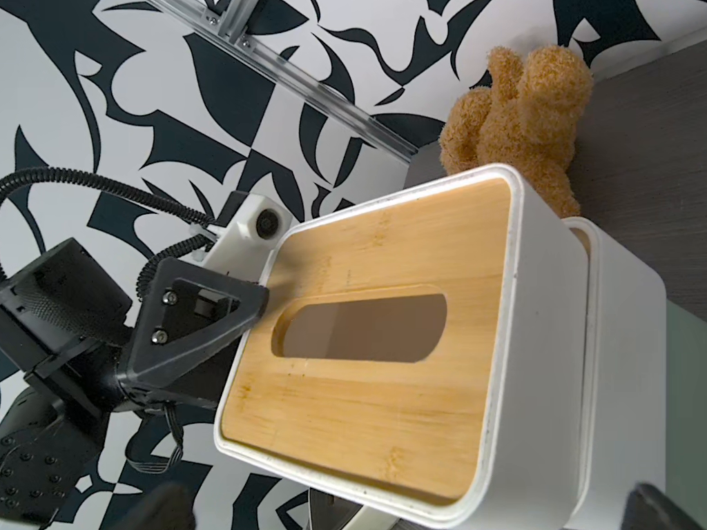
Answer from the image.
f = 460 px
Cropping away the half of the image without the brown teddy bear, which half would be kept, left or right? Right.
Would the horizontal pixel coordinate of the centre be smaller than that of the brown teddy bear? Yes.
